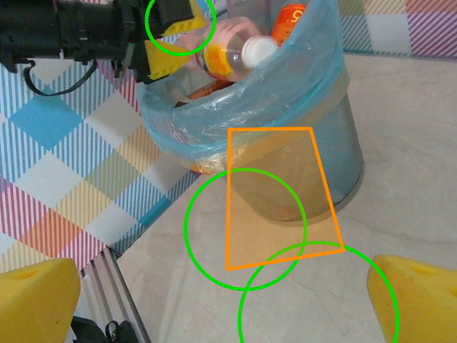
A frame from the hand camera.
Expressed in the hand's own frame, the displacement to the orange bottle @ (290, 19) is 7.9 cm right, 6.2 cm up and 30.5 cm forward.
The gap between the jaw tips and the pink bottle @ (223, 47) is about 27.8 cm.
